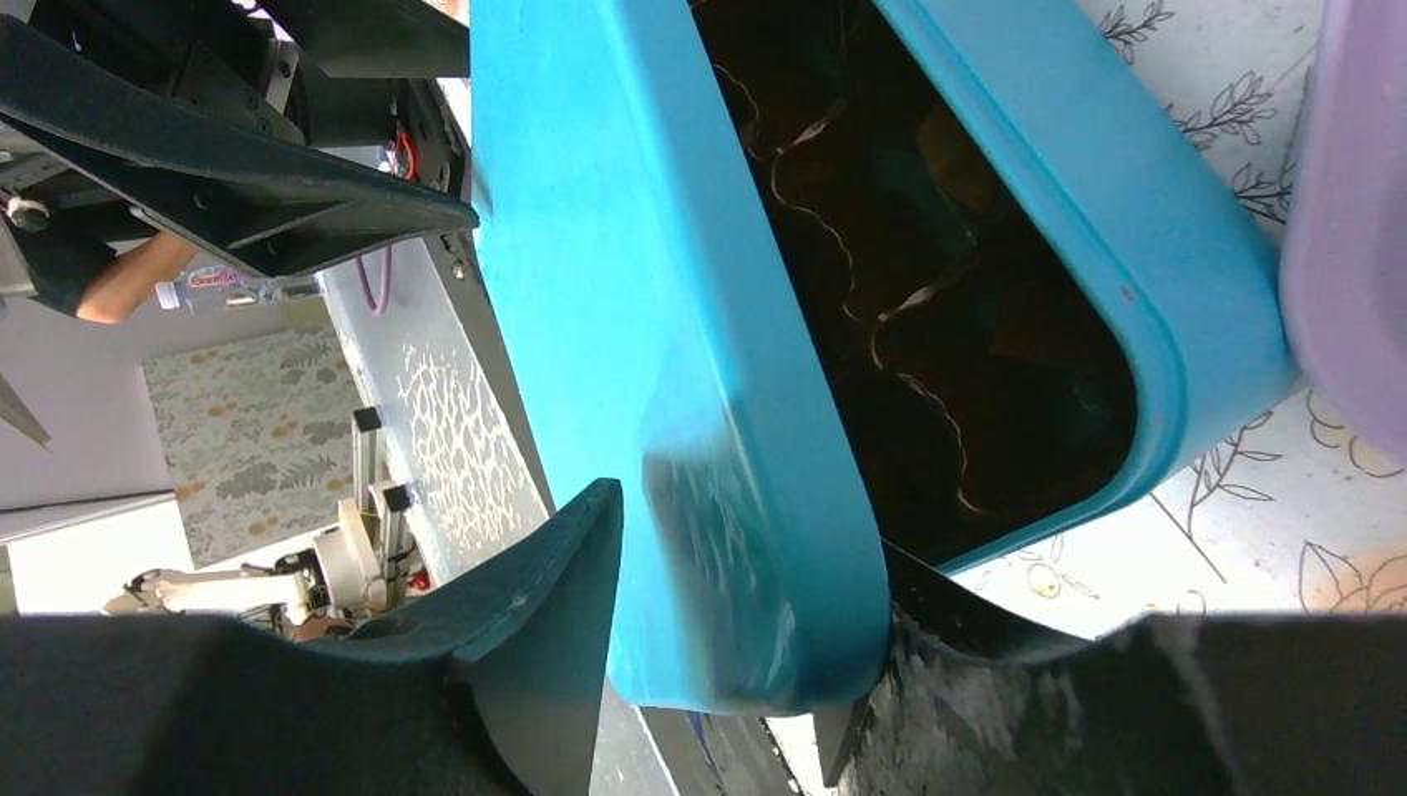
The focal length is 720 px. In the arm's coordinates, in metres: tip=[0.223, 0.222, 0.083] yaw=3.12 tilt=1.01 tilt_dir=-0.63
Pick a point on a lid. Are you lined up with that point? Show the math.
Lid: at (664, 281)
Going straight down, the gripper lands at: (706, 494)
Gap right in the picture ≈ 0.018 m (as if seen from straight overhead; perspective puts the point's pixel left of the landing spot)
Gap up in the picture ≈ 0.050 m
Picture right, in the arm's axes = (cos(yaw), sin(yaw)) = (cos(3.12), sin(3.12)) = (-1.000, 0.022)
Picture up, in the arm's axes = (-sin(yaw), cos(yaw)) = (-0.022, -1.000)
Move = gap right · picture right + gap up · picture up = 0.018 · (-1.000, 0.022) + 0.050 · (-0.022, -1.000) = (-0.019, -0.050) m
New position = tip + move = (0.223, 0.222) + (-0.019, -0.050) = (0.204, 0.172) m
Distance to move = √((-0.019)² + (-0.050)²) = 0.053 m
Lined up (within 0.02 m)? 0.053 ≥ 0.02, so no
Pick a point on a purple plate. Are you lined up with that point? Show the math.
Purple plate: at (1353, 218)
Going straight down, the gripper lands at: (706, 494)
Gap right in the picture ≈ 0.075 m
Gap up in the picture ≈ 0.057 m
Picture right, in the arm's axes = (cos(yaw), sin(yaw)) = (cos(3.12), sin(3.12)) = (-1.000, 0.022)
Picture up, in the arm's axes = (-sin(yaw), cos(yaw)) = (-0.022, -1.000)
Move = gap right · picture right + gap up · picture up = 0.075 · (-1.000, 0.022) + 0.057 · (-0.022, -1.000) = (-0.076, -0.055) m
New position = tip + move = (0.223, 0.222) + (-0.076, -0.055) = (0.147, 0.167) m
Distance to move = √((-0.076)² + (-0.055)²) = 0.094 m
Lined up (within 0.02 m)? 0.094 ≥ 0.02, so no
